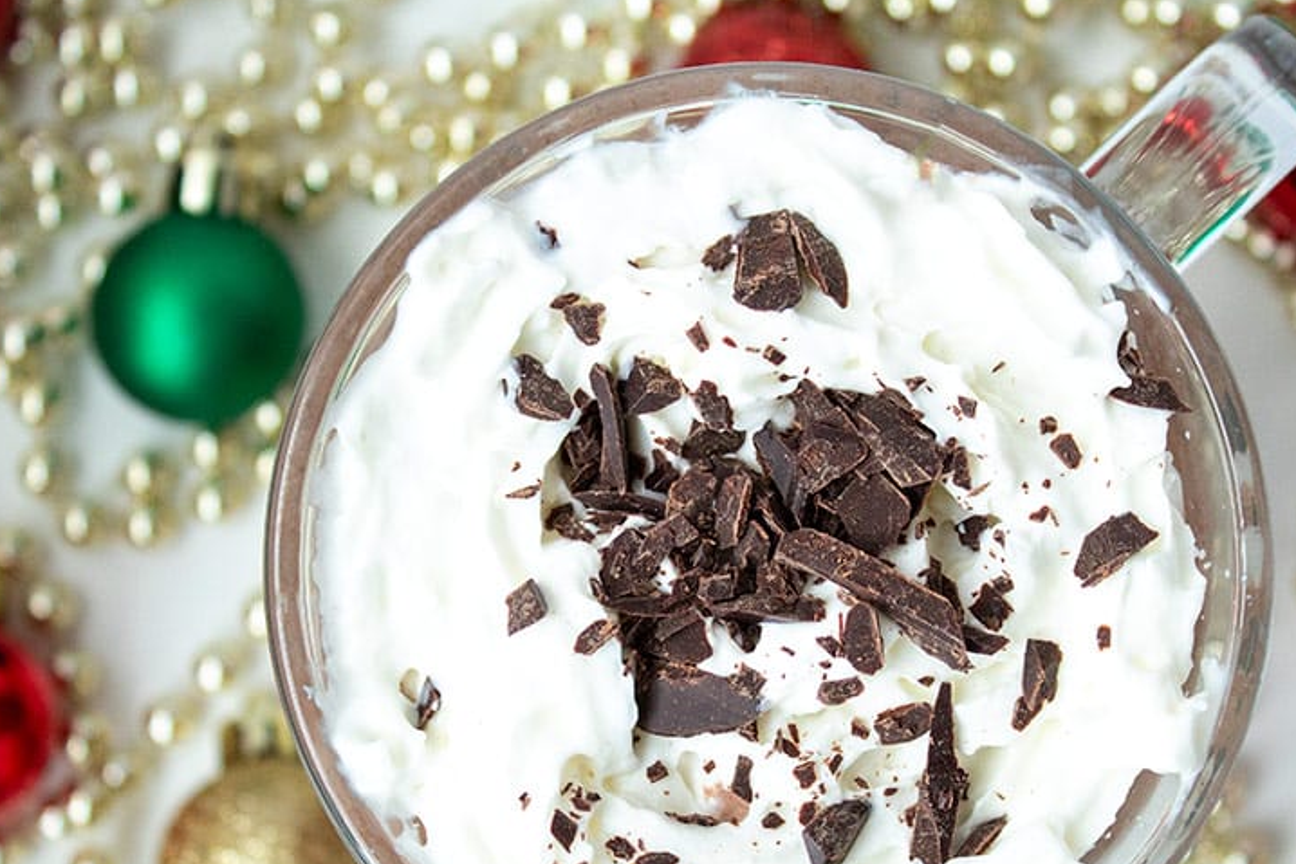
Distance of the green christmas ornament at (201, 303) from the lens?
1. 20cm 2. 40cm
2
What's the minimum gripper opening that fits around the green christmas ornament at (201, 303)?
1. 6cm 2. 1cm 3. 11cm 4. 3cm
4
